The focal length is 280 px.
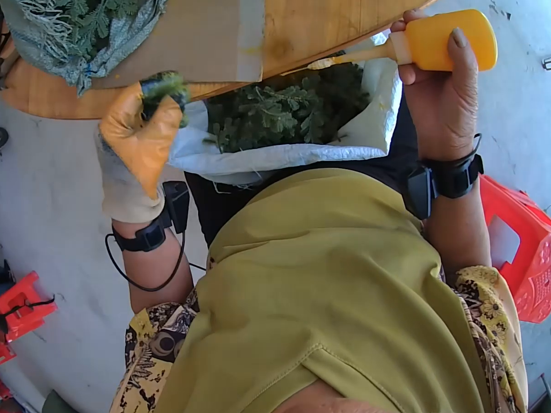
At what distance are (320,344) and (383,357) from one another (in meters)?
0.05

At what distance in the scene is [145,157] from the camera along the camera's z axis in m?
0.23

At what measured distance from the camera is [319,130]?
0.50m

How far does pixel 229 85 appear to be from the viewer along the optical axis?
0.960ft

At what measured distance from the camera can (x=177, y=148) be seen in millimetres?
453

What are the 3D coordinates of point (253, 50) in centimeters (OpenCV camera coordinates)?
(-1.7, -16.6, 26.8)

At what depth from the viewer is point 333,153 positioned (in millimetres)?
427

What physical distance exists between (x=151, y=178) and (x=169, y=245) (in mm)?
125

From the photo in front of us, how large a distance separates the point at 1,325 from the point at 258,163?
2.60 metres

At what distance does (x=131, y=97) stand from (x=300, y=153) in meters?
0.28

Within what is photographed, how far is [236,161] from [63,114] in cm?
30.2

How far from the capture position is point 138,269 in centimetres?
31.8

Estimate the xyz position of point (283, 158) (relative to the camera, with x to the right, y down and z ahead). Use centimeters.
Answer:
(1.4, -7.6, 44.3)

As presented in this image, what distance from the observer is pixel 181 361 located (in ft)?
0.72

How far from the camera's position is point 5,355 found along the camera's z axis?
8.777 feet

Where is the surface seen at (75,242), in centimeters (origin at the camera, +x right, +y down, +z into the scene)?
(-130.6, 25.7, 151.9)

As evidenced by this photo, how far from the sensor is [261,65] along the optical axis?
0.893ft

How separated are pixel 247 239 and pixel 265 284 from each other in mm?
76
